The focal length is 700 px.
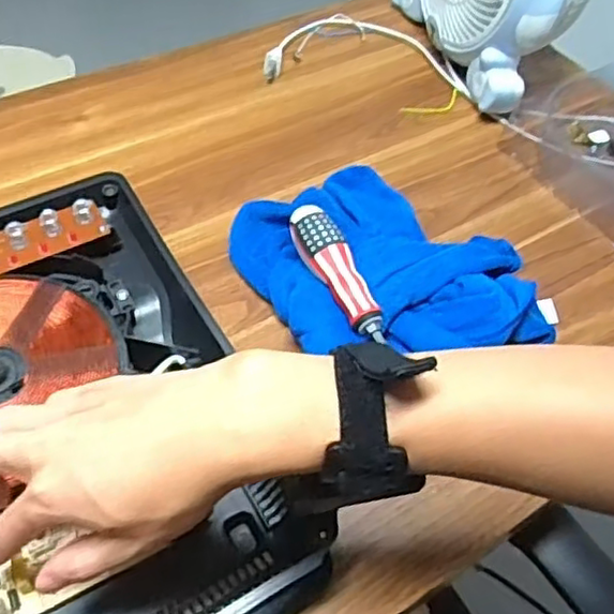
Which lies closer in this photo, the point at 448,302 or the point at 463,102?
the point at 448,302

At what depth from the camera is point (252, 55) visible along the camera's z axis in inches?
30.45

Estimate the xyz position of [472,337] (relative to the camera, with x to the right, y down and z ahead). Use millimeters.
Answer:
(116, 20, 493)

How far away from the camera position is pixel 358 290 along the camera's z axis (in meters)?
0.51

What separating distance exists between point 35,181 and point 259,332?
10.84 inches

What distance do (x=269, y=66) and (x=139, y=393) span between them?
51.3 centimetres

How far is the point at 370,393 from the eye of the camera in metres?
0.30

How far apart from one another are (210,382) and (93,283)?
20.6 cm

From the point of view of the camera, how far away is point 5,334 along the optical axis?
45.1cm

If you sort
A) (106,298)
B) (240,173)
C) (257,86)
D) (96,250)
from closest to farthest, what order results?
(106,298) < (96,250) < (240,173) < (257,86)

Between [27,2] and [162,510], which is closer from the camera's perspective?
[162,510]

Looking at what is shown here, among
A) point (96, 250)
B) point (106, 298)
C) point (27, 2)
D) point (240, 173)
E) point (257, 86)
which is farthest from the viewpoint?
point (27, 2)

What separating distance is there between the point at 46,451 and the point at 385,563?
227 mm

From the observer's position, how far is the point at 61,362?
0.45 meters

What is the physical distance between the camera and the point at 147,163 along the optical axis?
661mm

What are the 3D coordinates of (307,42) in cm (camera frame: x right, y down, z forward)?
(0.0, -31.6, 80.6)

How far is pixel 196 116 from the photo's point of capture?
710mm

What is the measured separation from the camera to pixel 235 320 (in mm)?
553

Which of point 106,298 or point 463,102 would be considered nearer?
point 106,298

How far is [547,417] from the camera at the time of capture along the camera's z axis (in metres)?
0.31

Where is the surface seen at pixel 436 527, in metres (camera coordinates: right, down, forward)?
(0.082, 0.139, 0.458)

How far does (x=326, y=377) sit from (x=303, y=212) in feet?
0.84

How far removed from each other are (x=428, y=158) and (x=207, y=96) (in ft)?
0.80
